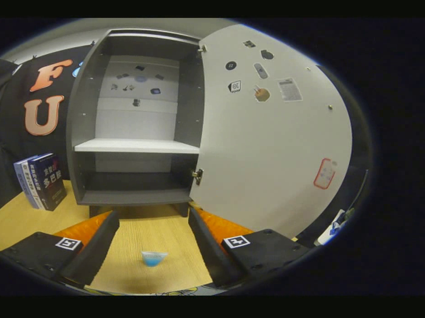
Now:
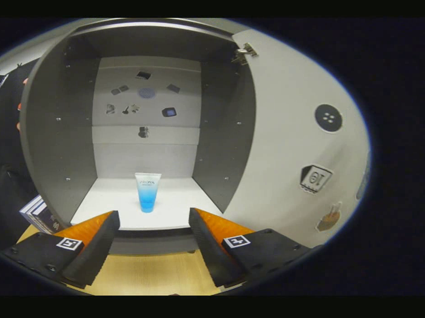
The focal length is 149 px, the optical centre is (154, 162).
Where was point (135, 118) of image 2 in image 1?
[131, 94]
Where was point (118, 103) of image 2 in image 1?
[120, 84]
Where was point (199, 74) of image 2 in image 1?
[178, 69]
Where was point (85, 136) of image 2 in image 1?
[95, 100]
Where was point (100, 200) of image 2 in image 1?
[102, 141]
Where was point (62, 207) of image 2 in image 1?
[77, 130]
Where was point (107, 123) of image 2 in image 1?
[110, 96]
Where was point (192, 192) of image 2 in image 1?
[174, 143]
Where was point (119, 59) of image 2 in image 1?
[123, 55]
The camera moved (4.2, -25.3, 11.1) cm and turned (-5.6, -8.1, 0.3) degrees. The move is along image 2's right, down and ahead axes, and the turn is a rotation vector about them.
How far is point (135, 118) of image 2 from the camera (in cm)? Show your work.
Match in image 1: (131, 94)
Lens distortion: too large to triangulate
Estimated depth ≈ 47.7 cm
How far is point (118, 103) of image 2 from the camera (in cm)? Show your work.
Match in image 1: (120, 84)
Lens distortion: too large to triangulate
Estimated depth ≈ 45.5 cm
